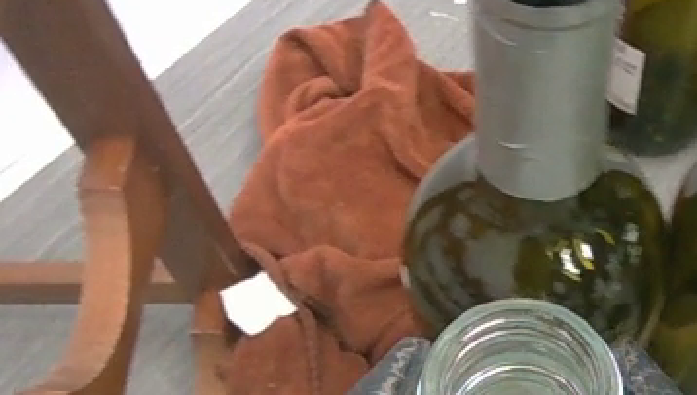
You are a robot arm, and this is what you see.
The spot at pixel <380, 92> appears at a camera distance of 16 inches.
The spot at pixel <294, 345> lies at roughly 15 inches from the camera.
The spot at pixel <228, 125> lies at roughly 20 inches from the camera.
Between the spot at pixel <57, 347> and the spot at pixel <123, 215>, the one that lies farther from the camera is the spot at pixel <57, 347>.
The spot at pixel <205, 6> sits 22 inches from the camera.
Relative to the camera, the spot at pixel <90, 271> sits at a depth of 12 inches.
